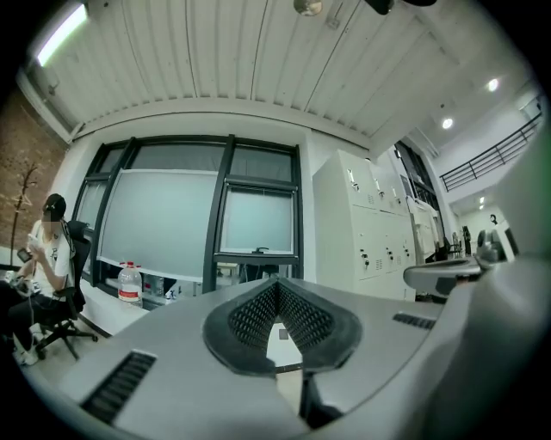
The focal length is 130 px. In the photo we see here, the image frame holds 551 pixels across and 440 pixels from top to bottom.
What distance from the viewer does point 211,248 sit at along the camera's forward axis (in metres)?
1.12

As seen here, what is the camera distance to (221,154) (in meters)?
1.58

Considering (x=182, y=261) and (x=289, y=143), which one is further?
(x=289, y=143)

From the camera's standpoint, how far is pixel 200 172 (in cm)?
138.1

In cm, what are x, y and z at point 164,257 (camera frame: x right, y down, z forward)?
(-115.1, 40.7, 106.3)

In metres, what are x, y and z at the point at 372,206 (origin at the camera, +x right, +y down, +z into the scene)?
(0.659, -0.078, 0.769)

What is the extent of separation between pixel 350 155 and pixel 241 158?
1355 mm

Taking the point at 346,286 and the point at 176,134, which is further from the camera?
the point at 176,134

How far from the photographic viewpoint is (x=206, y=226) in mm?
1247

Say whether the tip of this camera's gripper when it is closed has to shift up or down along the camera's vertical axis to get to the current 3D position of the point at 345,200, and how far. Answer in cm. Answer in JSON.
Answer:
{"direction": "up", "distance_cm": 16.2}

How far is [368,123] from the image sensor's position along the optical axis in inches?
58.61

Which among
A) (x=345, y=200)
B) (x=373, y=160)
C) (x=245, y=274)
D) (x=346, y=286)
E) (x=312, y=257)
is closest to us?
(x=346, y=286)

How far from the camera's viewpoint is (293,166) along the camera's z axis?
5.784 feet

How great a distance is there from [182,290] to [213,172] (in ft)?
4.57

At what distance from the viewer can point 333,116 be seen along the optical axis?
58.96 inches

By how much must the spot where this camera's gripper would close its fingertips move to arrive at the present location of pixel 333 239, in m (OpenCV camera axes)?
(0.382, 0.092, 0.721)

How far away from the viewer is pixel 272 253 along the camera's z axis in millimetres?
1303

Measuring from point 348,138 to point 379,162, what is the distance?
2.427 feet

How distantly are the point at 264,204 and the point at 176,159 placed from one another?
1392 millimetres

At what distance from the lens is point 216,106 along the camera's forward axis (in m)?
1.23

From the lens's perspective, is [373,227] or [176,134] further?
[176,134]

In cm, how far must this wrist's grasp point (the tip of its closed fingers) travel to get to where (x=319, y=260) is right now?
96.6

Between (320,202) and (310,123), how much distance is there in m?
1.23

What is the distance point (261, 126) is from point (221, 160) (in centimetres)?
66.3

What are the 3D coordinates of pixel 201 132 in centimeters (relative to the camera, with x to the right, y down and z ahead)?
(-101.6, -117.4, 145.1)

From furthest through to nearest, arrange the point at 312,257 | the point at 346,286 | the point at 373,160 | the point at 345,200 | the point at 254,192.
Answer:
the point at 373,160 > the point at 254,192 > the point at 312,257 > the point at 345,200 > the point at 346,286

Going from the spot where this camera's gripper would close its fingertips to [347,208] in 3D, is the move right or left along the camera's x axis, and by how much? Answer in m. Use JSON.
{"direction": "right", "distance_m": 0.426}
